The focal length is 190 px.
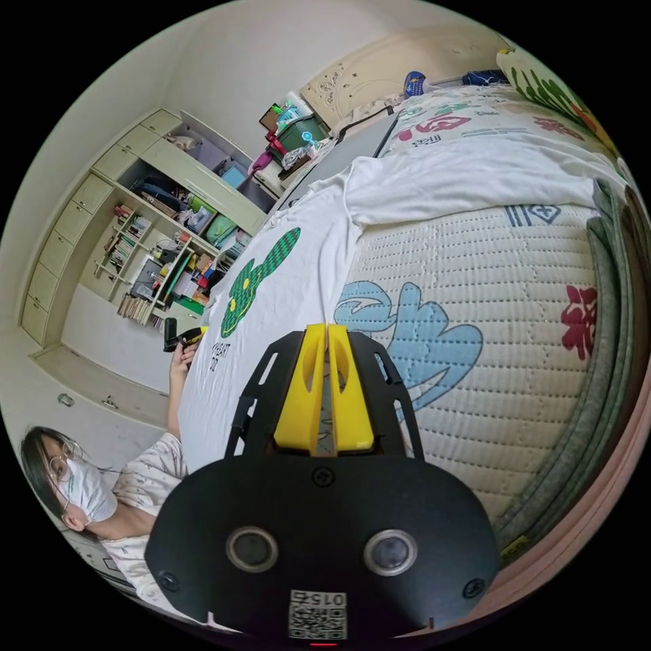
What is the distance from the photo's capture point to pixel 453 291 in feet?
0.509

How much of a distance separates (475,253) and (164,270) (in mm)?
3781

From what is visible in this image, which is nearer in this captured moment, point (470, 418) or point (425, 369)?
point (470, 418)

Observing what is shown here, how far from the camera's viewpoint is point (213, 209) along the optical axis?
2639mm

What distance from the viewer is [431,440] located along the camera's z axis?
0.393 feet

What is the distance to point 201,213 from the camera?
254.0 centimetres

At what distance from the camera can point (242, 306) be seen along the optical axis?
0.483 metres

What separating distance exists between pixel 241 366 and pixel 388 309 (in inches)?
11.22

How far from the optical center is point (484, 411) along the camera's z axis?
0.335 ft

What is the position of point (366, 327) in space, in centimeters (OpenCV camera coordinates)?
(4.7, -0.3, 21.0)

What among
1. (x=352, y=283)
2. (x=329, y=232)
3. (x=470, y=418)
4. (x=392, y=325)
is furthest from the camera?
(x=329, y=232)

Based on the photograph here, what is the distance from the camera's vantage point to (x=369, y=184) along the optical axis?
13.87 inches

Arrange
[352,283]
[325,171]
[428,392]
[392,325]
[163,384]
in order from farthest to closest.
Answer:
[163,384], [325,171], [352,283], [392,325], [428,392]

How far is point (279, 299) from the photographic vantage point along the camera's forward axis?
13.69 inches

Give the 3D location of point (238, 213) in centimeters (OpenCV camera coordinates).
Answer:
(-158.9, -214.6, 290.6)

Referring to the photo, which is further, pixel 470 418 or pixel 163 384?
pixel 163 384

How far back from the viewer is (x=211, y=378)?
0.441 meters

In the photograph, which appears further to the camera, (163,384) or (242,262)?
(163,384)

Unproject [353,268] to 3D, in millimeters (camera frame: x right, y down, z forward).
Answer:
(42, -91, 267)

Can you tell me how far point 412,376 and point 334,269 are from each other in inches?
7.68

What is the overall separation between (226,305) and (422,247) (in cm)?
65.8

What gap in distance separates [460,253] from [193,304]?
3715 mm

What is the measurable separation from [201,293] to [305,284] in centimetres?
362.3
